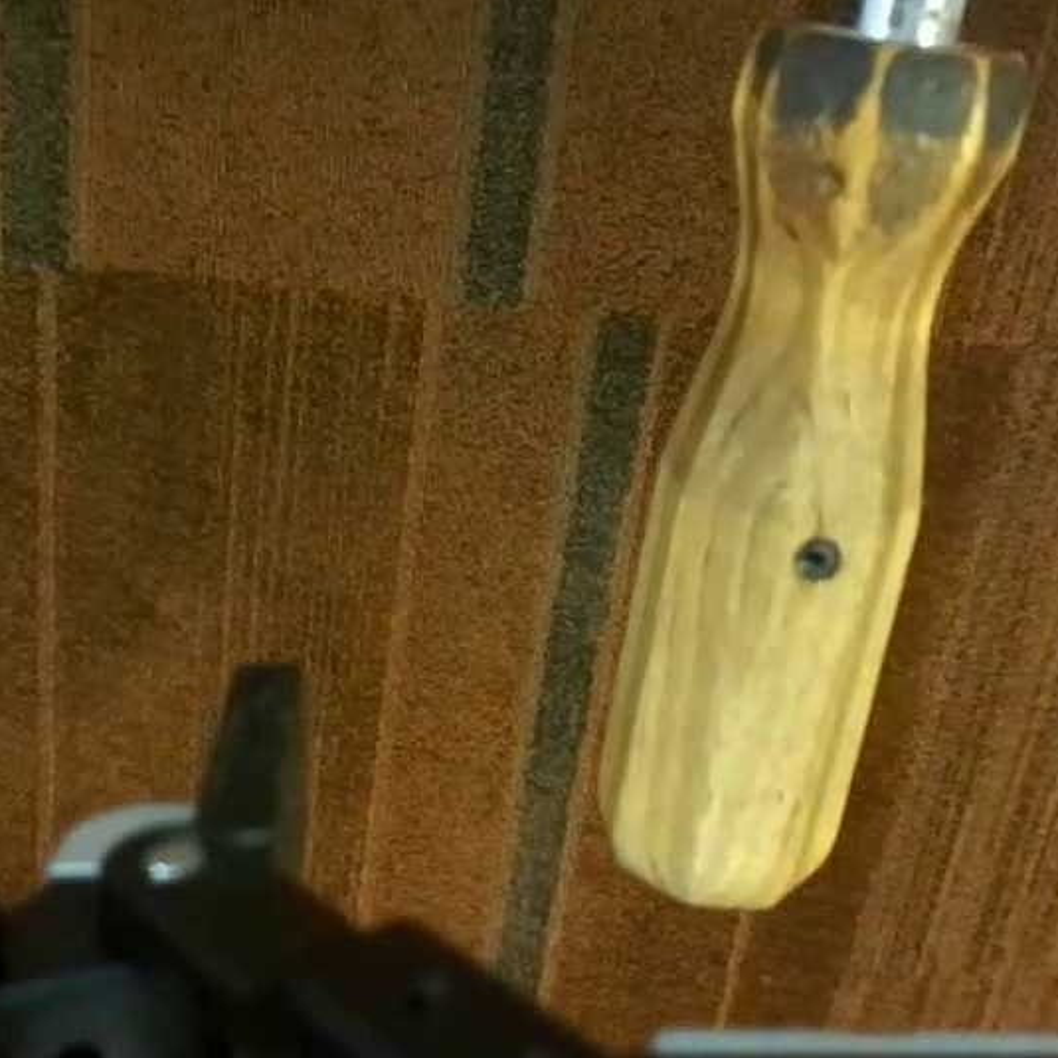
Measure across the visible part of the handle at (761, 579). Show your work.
True size ≈ 10.9 cm
Edges: (682, 898), (895, 44)
Size in pixels = √((895 - 682)² + (898 - 44)²) = 880 px
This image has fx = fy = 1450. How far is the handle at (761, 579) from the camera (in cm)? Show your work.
Distance = focal length × true size / size in pixels = 1450 × 10.9 / 880 = 18.0 cm
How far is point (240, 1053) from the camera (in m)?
0.099
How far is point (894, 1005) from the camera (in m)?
1.376
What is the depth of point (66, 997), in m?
0.112
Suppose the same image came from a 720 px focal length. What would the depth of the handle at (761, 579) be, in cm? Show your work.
Distance = focal length × true size / size in pixels = 720 × 10.9 / 880 = 8.9 cm
